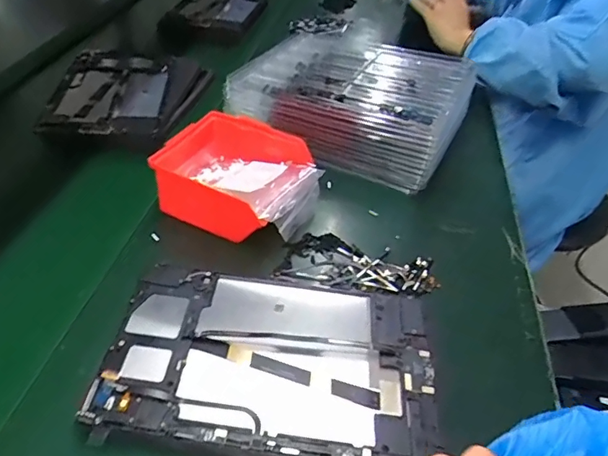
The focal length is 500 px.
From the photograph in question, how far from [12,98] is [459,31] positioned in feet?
2.55

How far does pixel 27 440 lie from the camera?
1.133ft

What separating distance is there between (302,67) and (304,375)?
440 millimetres

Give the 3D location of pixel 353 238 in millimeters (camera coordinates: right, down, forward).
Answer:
(50, 10, 513)

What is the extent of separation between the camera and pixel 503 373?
417mm

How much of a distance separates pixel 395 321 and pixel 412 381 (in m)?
0.05

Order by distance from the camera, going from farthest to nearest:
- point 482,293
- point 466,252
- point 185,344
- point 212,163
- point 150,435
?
1. point 212,163
2. point 466,252
3. point 482,293
4. point 185,344
5. point 150,435

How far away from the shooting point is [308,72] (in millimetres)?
647

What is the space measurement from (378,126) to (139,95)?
1.070 ft

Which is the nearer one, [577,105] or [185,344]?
[185,344]

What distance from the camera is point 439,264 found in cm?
50.0

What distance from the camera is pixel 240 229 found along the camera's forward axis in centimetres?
47.5

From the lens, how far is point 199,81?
721 millimetres

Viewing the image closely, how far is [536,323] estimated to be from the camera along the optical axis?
45.6 centimetres

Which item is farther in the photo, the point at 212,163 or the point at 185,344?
the point at 212,163

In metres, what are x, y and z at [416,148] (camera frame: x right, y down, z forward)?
(0.121, -0.087, 0.549)

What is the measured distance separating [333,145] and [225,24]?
0.39 metres

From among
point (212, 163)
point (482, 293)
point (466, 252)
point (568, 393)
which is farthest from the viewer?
point (568, 393)

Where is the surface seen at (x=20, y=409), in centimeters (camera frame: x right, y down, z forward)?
(-20.7, 13.3, 34.9)

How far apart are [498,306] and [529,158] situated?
0.50m

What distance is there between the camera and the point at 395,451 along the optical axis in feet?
1.08

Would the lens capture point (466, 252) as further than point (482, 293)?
Yes

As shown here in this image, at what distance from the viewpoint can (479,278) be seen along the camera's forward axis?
1.624 ft
